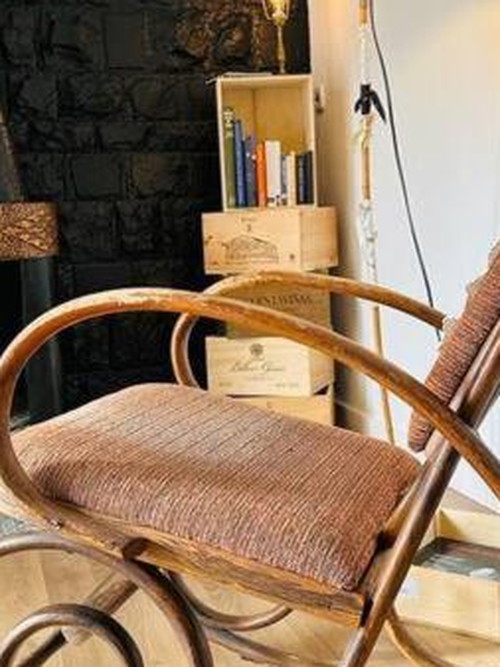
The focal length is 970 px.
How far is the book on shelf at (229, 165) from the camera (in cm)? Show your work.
Edge pixels: (228, 109), (230, 208)
Physical size ≈ 31.1 cm
Size in the image = √((230 - 228)² + (208 - 109)²) = 99 px
Distance from the camera = focal length × physical size / size in the image = 970 × 31.1 / 99 = 304.7 cm
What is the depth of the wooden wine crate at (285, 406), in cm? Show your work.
Edge pixels: (237, 399), (332, 387)
Physical size ≈ 29.1 cm
Size in the image = √((332 - 237)² + (399 - 387)²) = 96 px
Distance from the camera = focal length × physical size / size in the image = 970 × 29.1 / 96 = 294.0 cm
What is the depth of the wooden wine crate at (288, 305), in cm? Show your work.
Edge pixels: (225, 325), (331, 319)
Physical size ≈ 34.6 cm
Size in the image = √((331 - 225)² + (325 - 319)²) = 106 px
Distance from the camera = focal length × physical size / size in the image = 970 × 34.6 / 106 = 316.6 cm
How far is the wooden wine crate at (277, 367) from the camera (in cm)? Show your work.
Edge pixels: (205, 367), (334, 367)
Physical size ≈ 38.7 cm
Size in the image = 334 - 205 = 129 px
Distance from the camera = focal length × physical size / size in the image = 970 × 38.7 / 129 = 291.0 cm
